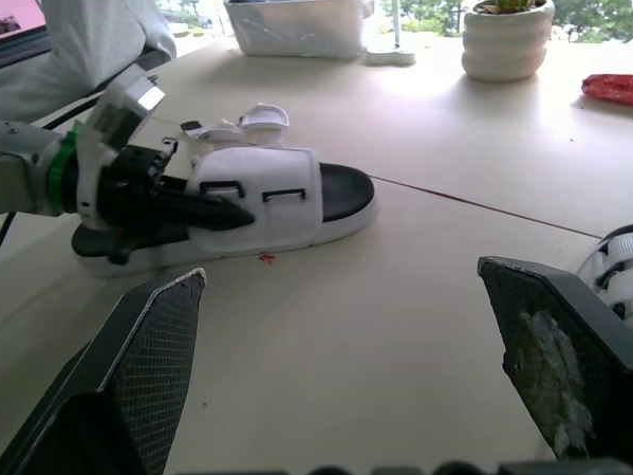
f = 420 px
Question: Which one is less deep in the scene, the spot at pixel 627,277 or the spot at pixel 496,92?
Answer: spot at pixel 627,277

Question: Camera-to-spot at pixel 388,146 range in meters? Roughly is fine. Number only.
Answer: 0.39

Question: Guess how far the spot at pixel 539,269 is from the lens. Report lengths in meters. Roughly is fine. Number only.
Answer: 0.08

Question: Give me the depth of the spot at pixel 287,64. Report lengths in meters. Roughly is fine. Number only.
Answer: 0.63

